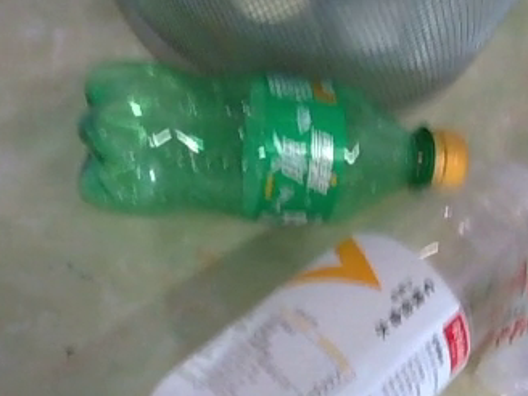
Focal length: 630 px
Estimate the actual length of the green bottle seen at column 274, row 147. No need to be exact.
6 in.
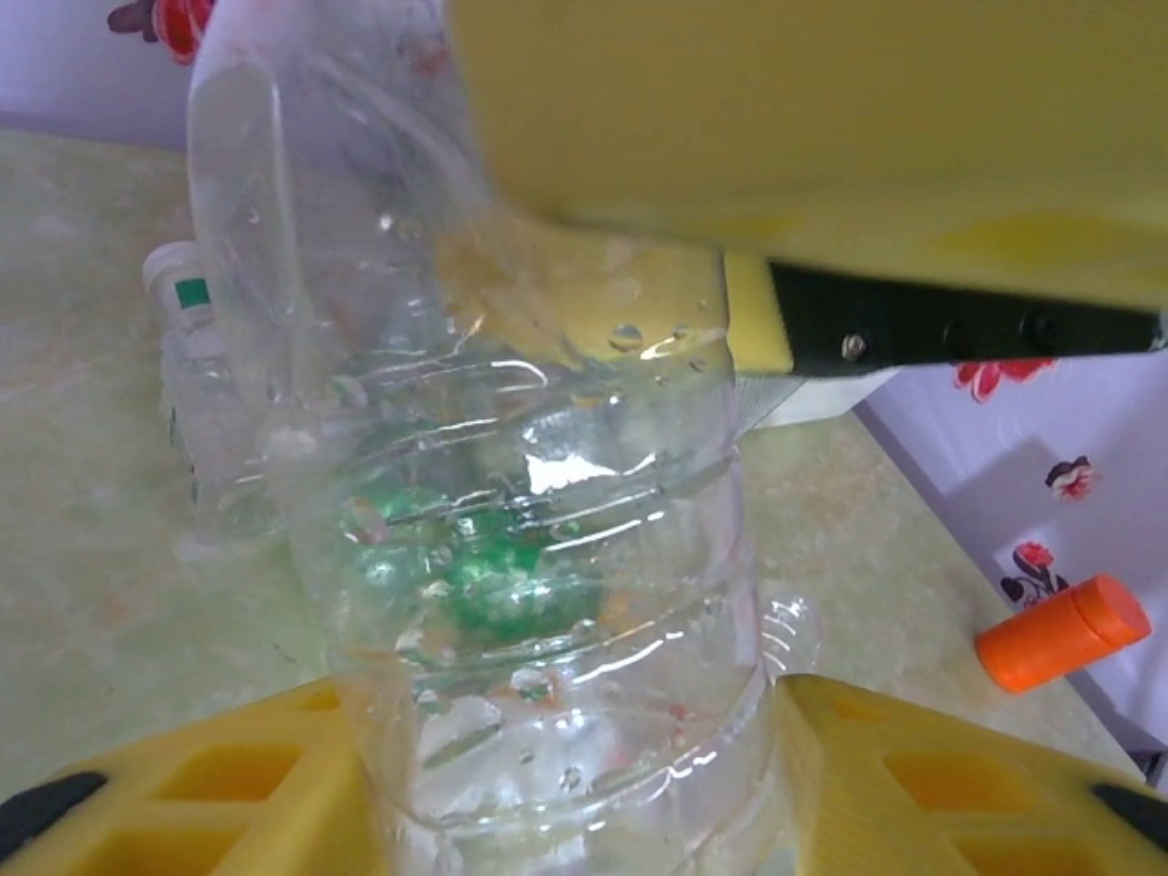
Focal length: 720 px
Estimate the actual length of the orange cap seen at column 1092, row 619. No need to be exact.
5 in.
